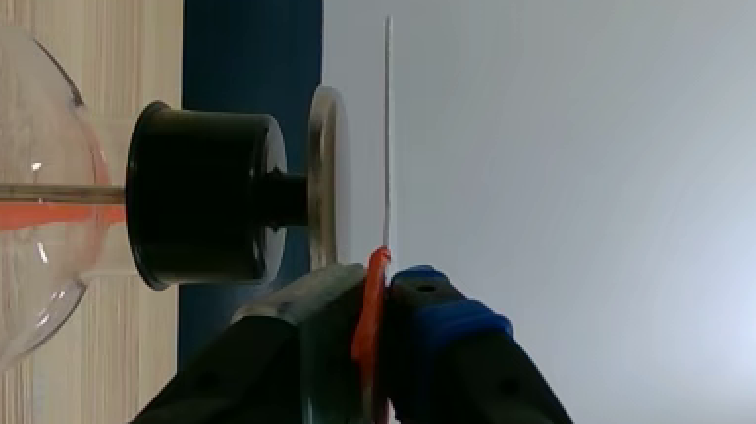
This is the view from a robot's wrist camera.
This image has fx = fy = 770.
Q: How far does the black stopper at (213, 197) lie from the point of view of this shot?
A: From the viewpoint of this photo, the black stopper at (213, 197) is 14.8 cm away.
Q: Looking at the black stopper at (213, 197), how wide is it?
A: The physical width of the black stopper at (213, 197) comes out to 3.4 cm.
